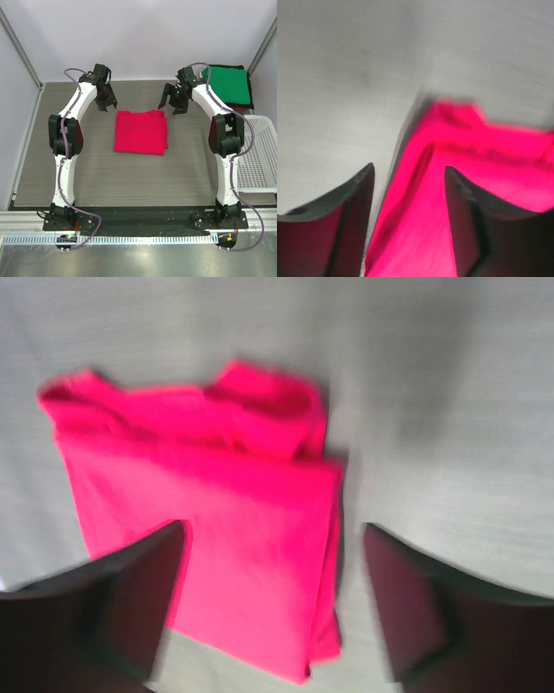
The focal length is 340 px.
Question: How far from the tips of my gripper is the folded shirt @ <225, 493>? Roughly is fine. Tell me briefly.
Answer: The distance separating the folded shirt @ <225, 493> from the fingertips is 8 cm.

